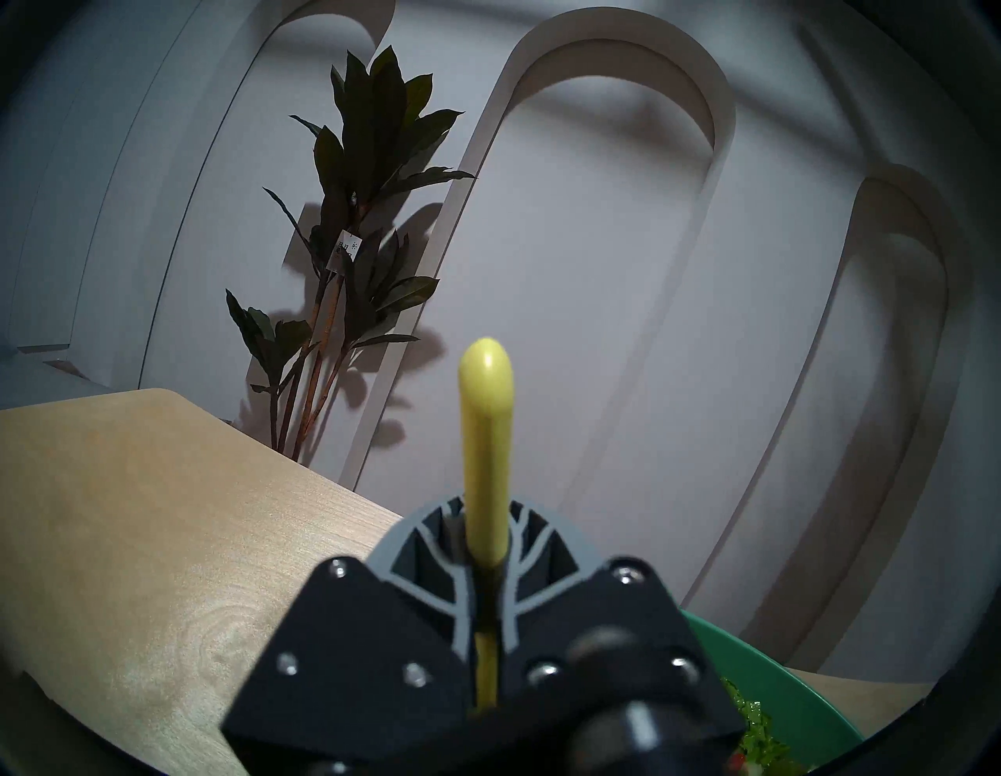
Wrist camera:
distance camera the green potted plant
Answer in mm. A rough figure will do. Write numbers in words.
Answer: one thousand one hundred eighty-one millimetres
